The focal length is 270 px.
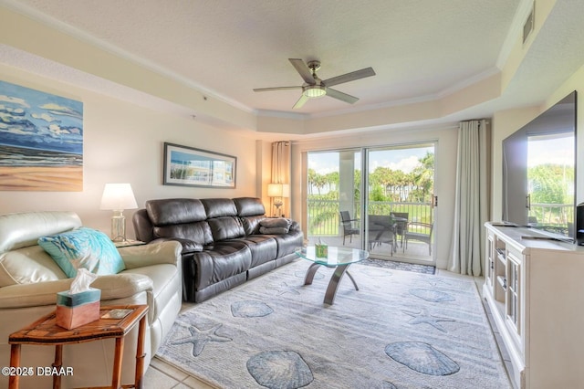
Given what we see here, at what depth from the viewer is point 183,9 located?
6.69 ft

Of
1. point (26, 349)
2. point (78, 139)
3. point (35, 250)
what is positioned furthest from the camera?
point (78, 139)

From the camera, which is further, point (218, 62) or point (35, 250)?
point (218, 62)

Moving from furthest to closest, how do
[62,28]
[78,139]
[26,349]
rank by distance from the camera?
[78,139] → [62,28] → [26,349]

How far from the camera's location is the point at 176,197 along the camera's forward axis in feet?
12.9

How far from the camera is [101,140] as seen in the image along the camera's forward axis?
2994 millimetres

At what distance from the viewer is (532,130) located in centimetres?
218

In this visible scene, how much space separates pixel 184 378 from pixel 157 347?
30 centimetres

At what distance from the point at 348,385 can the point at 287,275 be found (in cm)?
210

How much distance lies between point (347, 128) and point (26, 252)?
13.6 ft

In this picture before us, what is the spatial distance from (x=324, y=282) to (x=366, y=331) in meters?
1.16

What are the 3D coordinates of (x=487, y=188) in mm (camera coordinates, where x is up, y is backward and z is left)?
(84, -3812, -2762)

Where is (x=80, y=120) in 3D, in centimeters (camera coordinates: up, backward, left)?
(76, -279, 218)

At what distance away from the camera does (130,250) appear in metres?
2.36

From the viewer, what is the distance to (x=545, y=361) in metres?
1.50

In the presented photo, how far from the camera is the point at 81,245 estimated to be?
1.89 meters

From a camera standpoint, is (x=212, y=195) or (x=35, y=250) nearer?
(x=35, y=250)

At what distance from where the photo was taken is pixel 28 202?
8.02 ft

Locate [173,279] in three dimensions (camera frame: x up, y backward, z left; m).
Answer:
(-0.70, -2.22, 0.97)

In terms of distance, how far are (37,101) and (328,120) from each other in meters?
3.75

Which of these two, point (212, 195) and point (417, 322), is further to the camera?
point (212, 195)

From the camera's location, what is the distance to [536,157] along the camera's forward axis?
214 cm

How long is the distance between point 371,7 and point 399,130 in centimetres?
282
